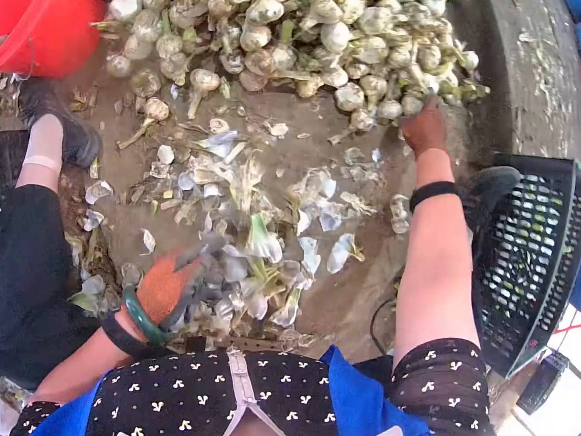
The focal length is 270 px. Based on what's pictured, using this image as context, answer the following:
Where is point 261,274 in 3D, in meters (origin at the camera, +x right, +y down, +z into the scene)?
(-0.050, 0.103, 0.485)

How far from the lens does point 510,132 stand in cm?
48.7

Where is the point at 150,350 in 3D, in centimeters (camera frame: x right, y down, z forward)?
(-15.6, 16.1, 26.3)

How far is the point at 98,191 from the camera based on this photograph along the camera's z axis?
41.8cm

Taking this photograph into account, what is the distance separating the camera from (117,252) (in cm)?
45.9

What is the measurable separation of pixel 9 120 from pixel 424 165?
32.80 inches

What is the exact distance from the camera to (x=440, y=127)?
394mm

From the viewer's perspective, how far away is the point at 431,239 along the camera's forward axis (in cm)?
29.6

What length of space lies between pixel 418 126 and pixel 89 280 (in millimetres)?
676

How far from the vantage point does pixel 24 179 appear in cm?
25.4

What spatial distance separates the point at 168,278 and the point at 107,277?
0.327 metres

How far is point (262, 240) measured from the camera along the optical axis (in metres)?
0.471

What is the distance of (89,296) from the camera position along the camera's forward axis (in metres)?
0.447

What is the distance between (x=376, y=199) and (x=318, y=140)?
0.170 metres

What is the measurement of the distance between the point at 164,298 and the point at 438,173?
1.268 ft

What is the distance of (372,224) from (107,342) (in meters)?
0.505

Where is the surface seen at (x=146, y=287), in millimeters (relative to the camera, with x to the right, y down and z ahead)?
(-146, 75, 249)

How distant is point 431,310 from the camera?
249 mm
